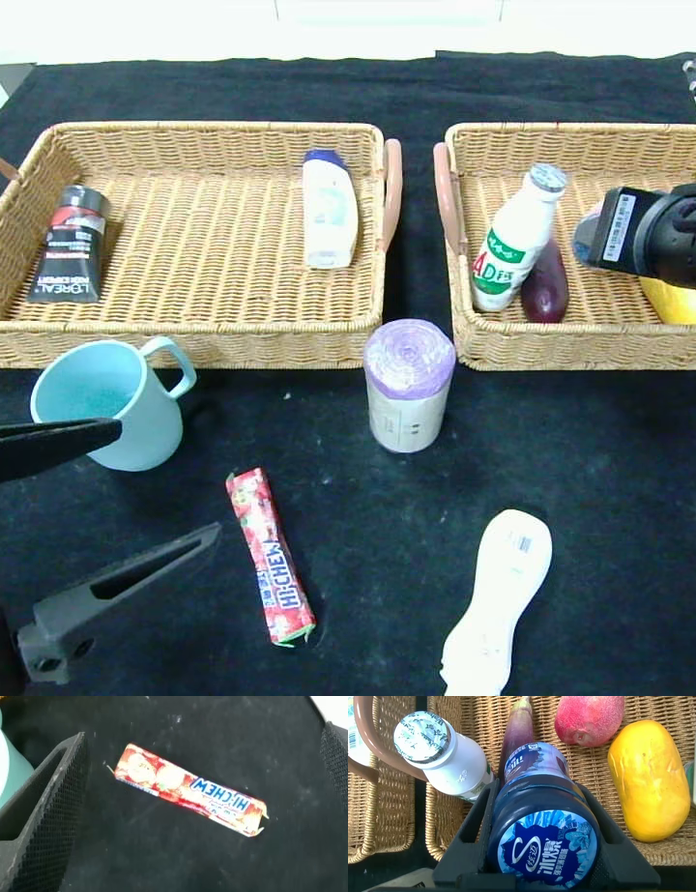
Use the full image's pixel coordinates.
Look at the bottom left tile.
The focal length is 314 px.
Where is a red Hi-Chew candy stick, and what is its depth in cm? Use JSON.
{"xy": [191, 789], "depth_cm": 25.2}
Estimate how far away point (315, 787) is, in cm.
29.2
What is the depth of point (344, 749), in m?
0.105
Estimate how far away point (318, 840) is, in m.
0.275
